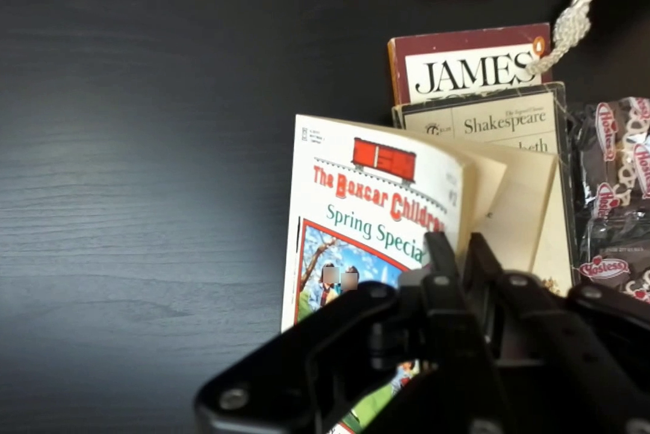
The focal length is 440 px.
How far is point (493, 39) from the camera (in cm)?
28.4
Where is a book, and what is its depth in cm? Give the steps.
Location: (447, 64)
Edge pixels: (390, 71), (542, 56)
Span in pixels = sqrt((542 - 390)^2 + (71 - 56)^2) = 153 px
Real span: about 10.2 cm
Distance from the camera = focal length * real span / span in pixels = 440 * 10.2 / 153 = 29.3 cm
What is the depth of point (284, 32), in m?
0.272
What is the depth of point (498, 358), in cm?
12.7
